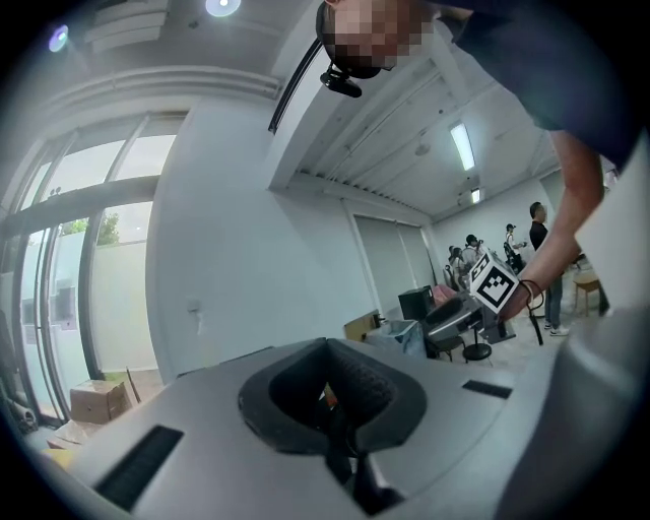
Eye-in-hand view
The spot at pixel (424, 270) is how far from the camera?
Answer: 318.1 centimeters.
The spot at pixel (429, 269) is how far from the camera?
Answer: 334.6 centimeters.
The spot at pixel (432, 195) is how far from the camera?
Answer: 291.4 centimeters.
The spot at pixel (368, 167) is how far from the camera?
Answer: 202.1 centimeters.
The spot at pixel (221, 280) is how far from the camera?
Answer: 117.1 centimeters.
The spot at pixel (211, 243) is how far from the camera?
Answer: 119.7 centimeters.
